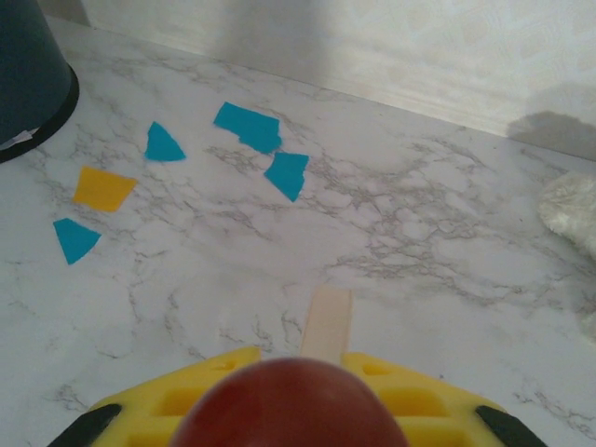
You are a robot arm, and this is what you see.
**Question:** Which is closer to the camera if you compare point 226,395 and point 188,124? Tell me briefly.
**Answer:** Pretty sure it's point 226,395.

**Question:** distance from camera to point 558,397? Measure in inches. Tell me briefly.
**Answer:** Roughly 12.4 in.

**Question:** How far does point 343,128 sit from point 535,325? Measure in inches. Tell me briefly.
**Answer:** I get 12.0 in.

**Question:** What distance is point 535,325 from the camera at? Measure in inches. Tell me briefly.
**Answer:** Approximately 13.8 in.

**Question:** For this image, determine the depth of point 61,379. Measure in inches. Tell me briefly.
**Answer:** About 11.0 in.

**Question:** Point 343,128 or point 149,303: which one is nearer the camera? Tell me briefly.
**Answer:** That would be point 149,303.

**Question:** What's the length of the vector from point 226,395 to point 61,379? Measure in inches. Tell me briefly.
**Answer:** About 11.2 in apart.

